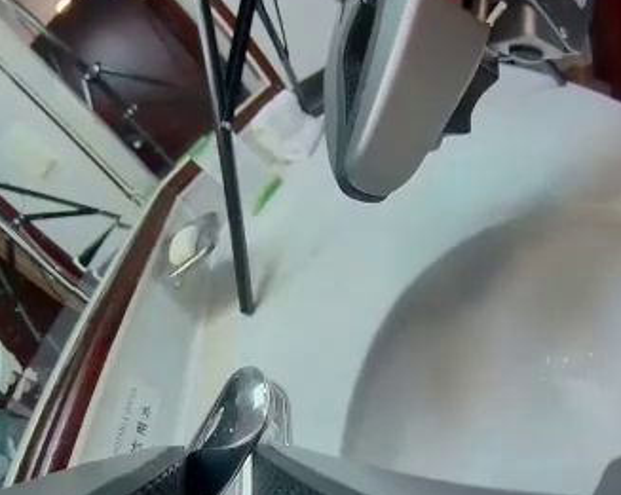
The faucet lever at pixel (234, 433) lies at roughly 0.094 m from the camera.
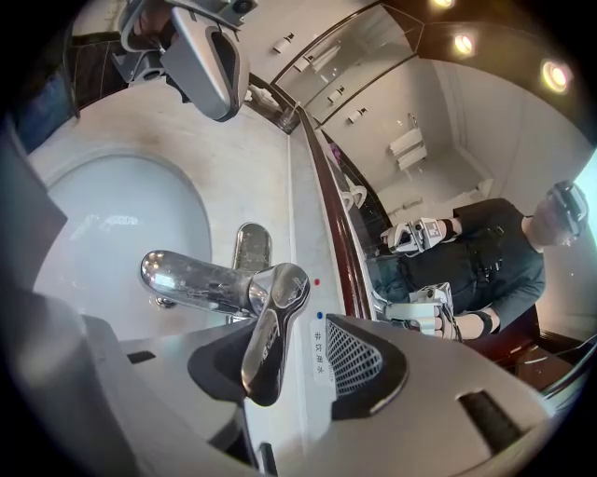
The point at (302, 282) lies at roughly 0.133 m from the camera.
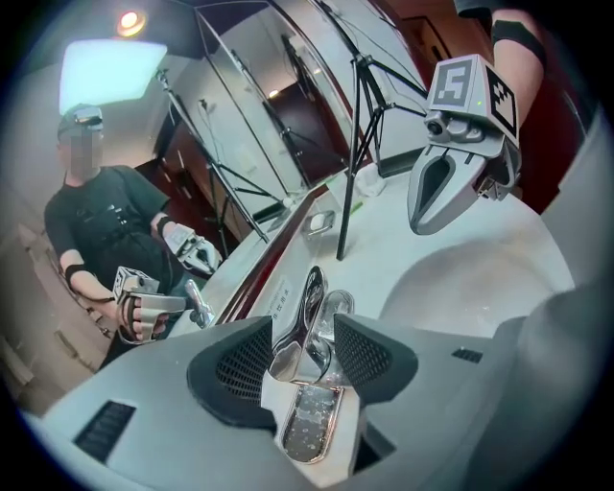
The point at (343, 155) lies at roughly 0.649 m from the camera.
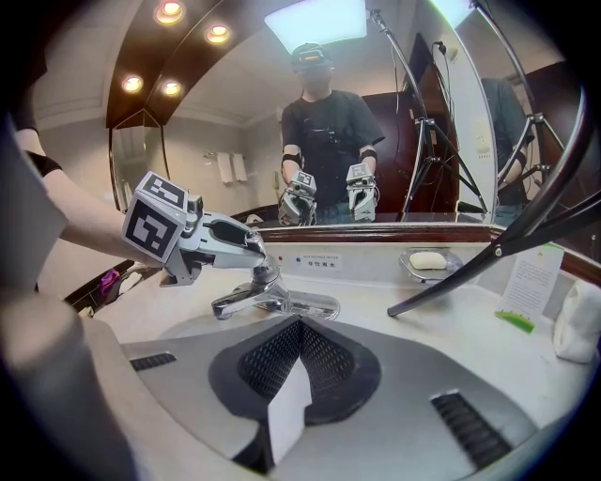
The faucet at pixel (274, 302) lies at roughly 0.269 m from the camera.
